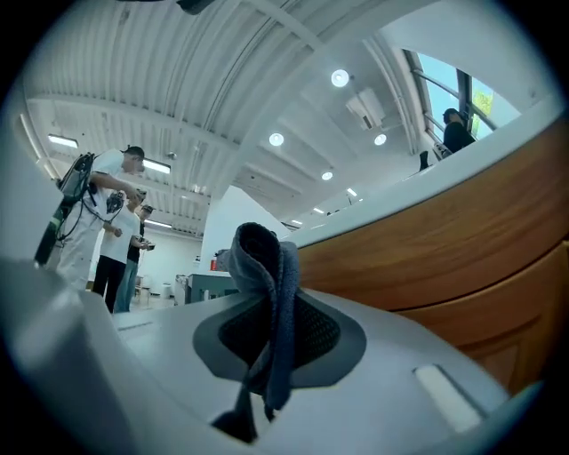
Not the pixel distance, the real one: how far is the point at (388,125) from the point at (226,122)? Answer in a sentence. They're about 572 centimetres apart.
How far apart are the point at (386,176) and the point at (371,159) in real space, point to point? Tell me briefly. Straight line: 120 centimetres.
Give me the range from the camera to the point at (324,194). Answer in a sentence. It's 773 centimetres away.
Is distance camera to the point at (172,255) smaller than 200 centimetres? no
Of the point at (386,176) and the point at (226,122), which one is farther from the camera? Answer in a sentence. The point at (386,176), it's more distant.
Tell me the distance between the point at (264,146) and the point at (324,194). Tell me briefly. Somewhere around 430 centimetres.
